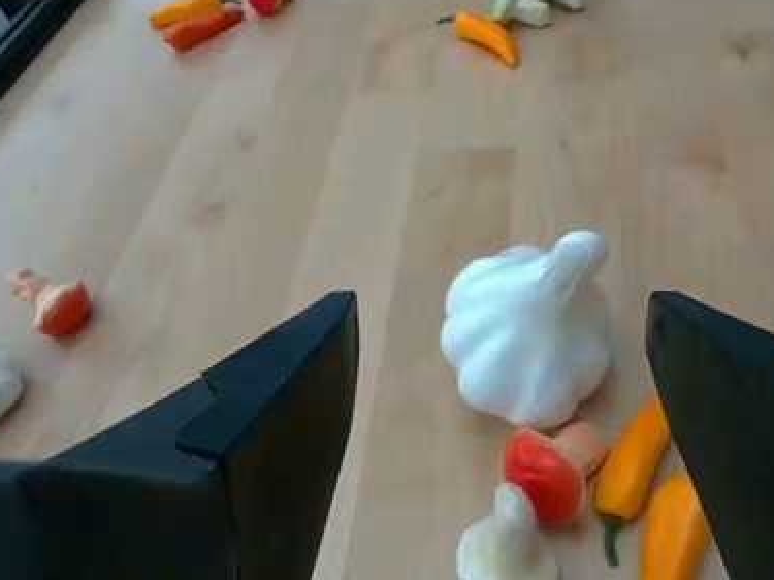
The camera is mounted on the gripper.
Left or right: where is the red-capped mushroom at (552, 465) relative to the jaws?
right

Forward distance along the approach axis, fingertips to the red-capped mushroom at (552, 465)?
61 mm

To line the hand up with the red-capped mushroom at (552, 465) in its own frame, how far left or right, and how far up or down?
right 21 mm / down 78 mm

